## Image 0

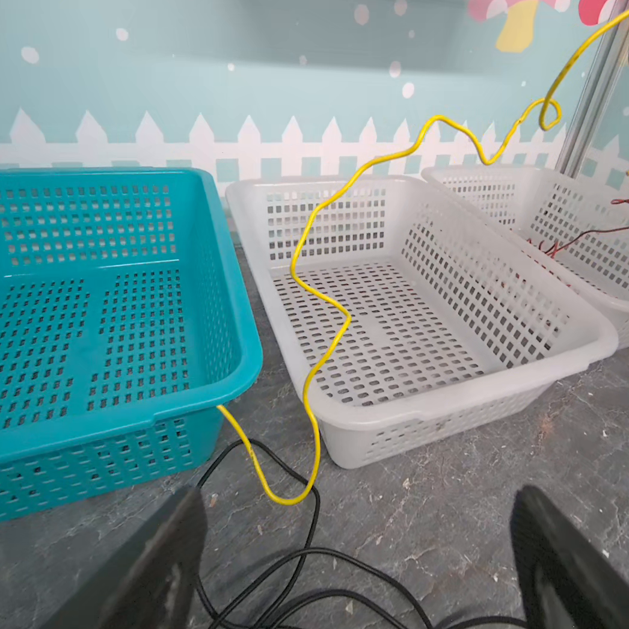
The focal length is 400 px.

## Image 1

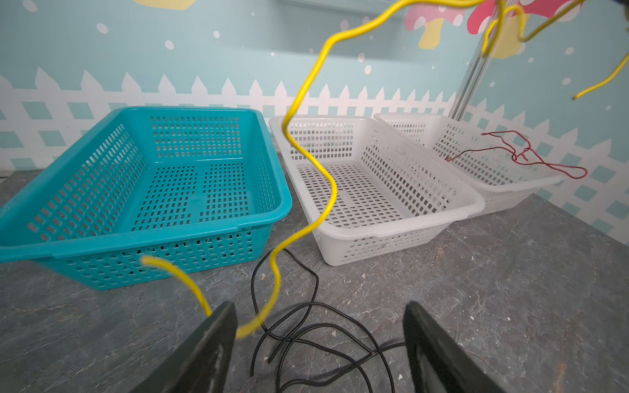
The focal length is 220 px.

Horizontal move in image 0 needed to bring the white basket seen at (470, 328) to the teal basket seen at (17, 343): left.
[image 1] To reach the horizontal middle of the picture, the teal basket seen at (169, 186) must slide right.
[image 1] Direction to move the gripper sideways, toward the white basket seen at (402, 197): right.
